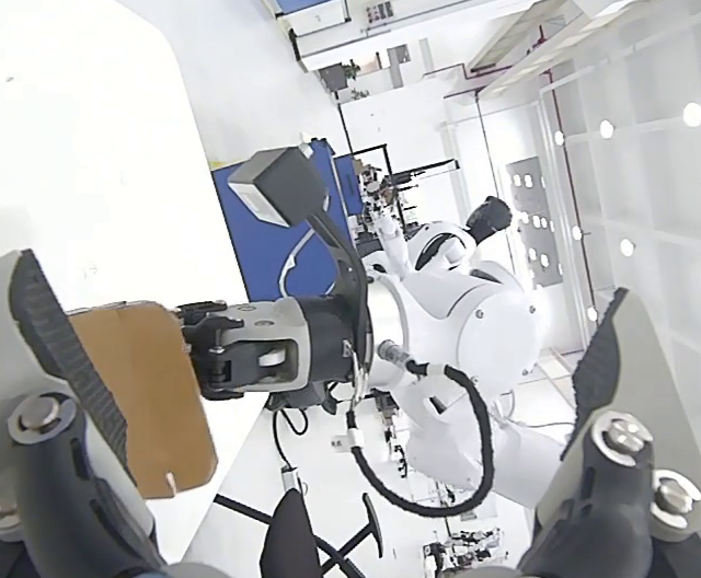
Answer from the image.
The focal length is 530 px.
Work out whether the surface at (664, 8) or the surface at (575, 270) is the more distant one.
the surface at (575, 270)
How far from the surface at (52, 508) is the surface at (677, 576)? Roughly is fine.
0.1m
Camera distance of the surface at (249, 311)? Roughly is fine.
0.3m
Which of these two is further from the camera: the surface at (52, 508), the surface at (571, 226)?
the surface at (571, 226)
